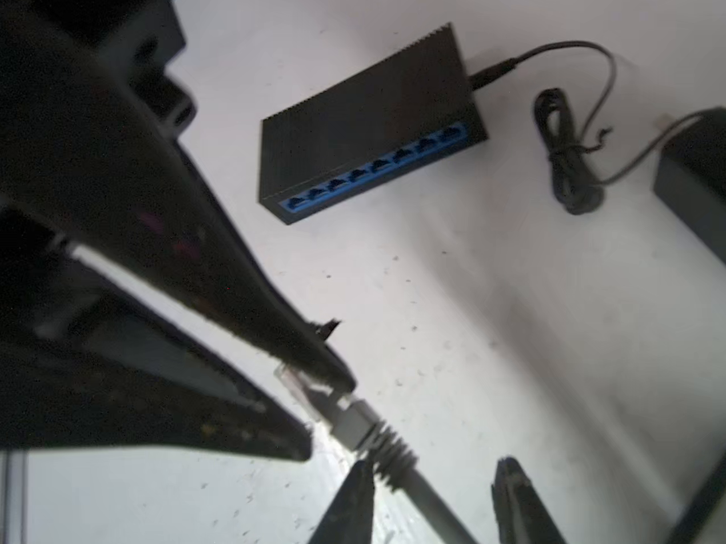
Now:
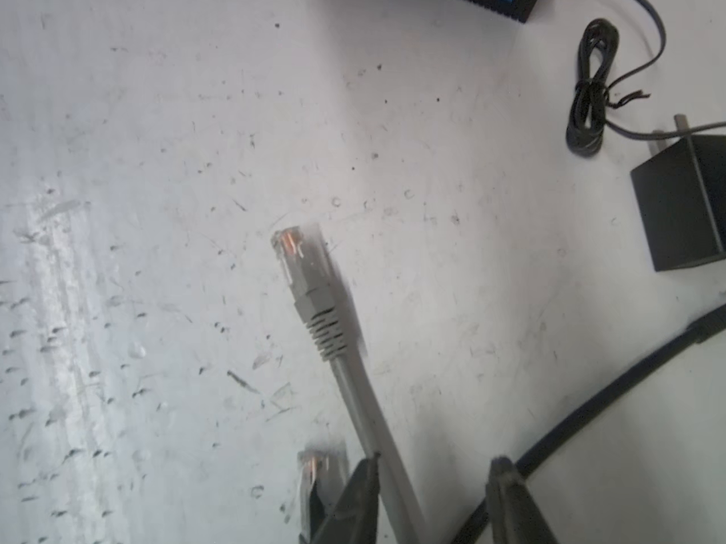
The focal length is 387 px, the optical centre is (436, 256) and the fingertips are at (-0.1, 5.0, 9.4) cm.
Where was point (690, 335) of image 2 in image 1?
out of view
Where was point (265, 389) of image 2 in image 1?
out of view
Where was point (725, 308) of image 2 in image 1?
out of view
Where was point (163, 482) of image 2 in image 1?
out of view
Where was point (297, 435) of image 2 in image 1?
out of view
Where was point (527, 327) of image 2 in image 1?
[602, 417]
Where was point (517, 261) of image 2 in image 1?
[565, 352]
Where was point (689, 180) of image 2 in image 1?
[691, 183]
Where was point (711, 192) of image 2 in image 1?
[722, 185]
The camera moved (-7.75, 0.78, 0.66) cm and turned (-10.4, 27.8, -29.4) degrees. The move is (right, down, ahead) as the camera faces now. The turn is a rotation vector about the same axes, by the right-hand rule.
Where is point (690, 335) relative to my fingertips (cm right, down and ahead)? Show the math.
In image 1: out of view, so can't triangulate
Estimated depth ≈ 17.0 cm
Right of the camera ≈ 11.2 cm
Down from the camera ≈ 3.3 cm
Offset = (right, down, depth) - fingertips = (11.2, 3.3, 17.0) - (-0.1, 5.0, 9.4) = (11.3, -1.7, 7.6) cm
Between the fingers? no
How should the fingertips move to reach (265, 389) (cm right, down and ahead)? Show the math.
In image 1: out of view, so can't triangulate
Estimated depth ≈ 12.8 cm
Right of the camera ≈ -5.7 cm
Down from the camera ≈ 4.1 cm
Offset = (right, down, depth) - fingertips = (-5.7, 4.1, 12.8) - (-0.1, 5.0, 9.4) = (-5.6, -0.9, 3.4) cm
Between the fingers? no
